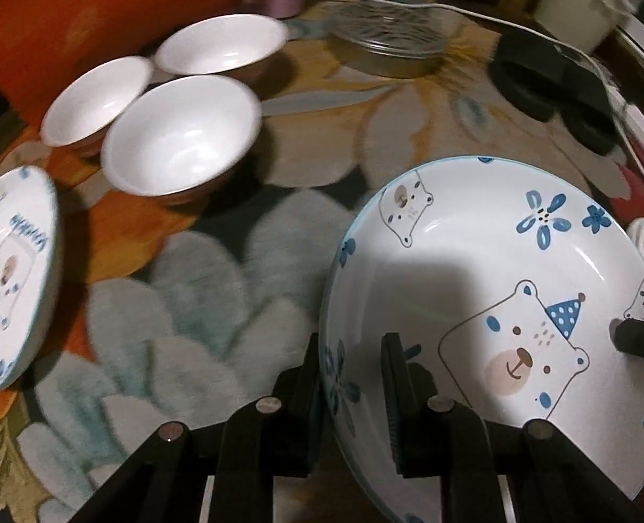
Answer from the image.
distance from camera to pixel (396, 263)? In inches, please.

Maybe 5.5 inches.

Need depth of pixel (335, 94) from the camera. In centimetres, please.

It's about 27.5 centimetres away.

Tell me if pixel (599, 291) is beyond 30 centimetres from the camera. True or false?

false

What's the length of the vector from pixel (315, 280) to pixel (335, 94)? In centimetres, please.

Roughly 18.0 centimetres in a straight line.

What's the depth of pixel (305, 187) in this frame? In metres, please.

It's 0.232 metres away.

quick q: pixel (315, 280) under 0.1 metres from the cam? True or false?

false

